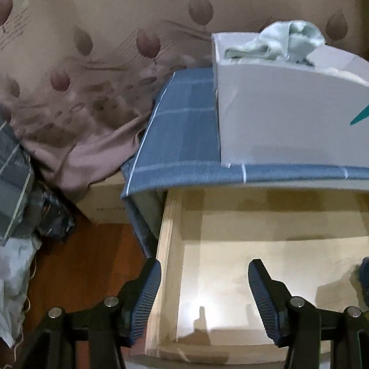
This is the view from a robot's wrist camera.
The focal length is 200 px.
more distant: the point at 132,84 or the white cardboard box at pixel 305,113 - the point at 132,84
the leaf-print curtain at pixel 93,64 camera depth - 0.395 m
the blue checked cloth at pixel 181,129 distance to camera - 0.266 m
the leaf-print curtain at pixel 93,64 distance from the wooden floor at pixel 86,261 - 0.640 m
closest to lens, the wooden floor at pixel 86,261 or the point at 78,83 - the point at 78,83
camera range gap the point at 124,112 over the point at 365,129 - 0.403 m
